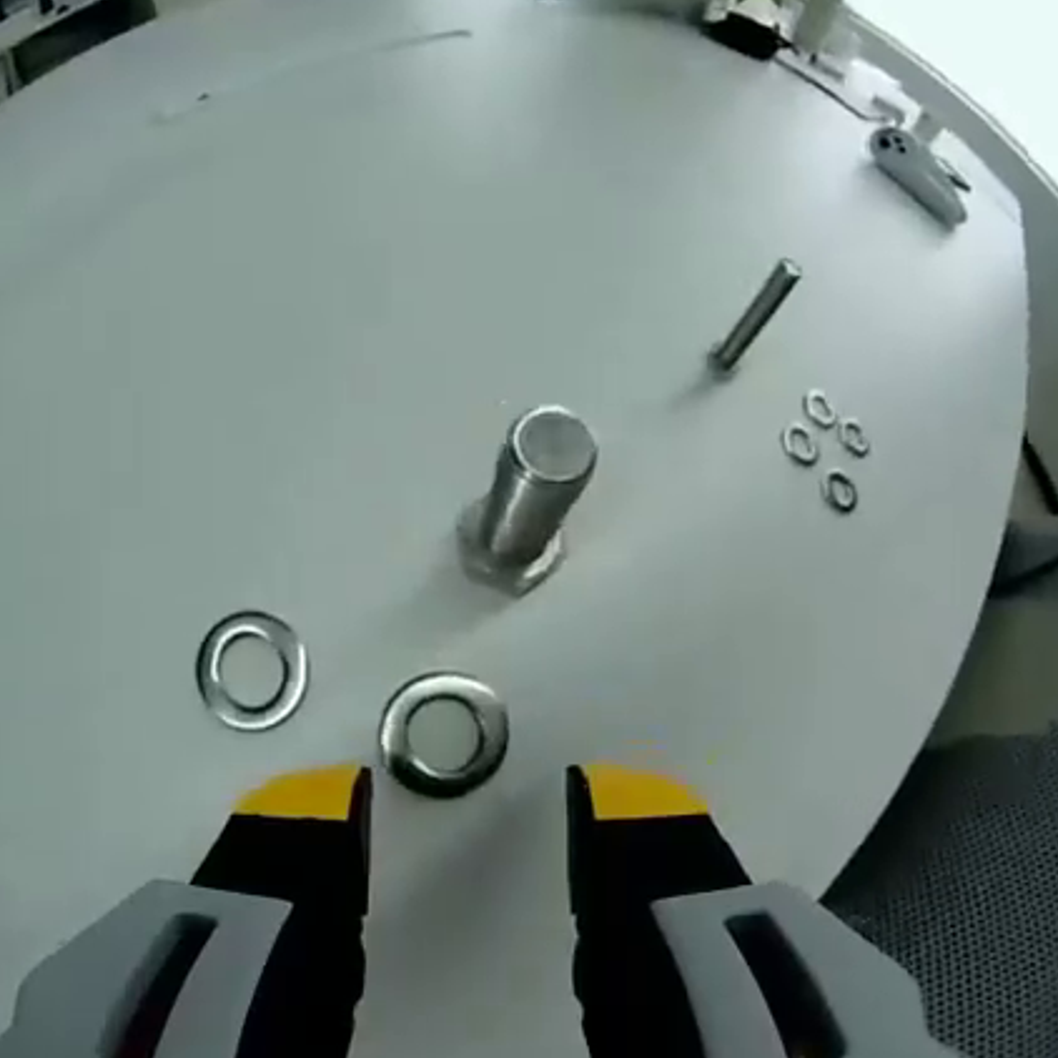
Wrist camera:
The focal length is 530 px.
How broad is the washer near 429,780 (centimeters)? Around 3.8 cm.
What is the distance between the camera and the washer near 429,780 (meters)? Around 0.144 m.
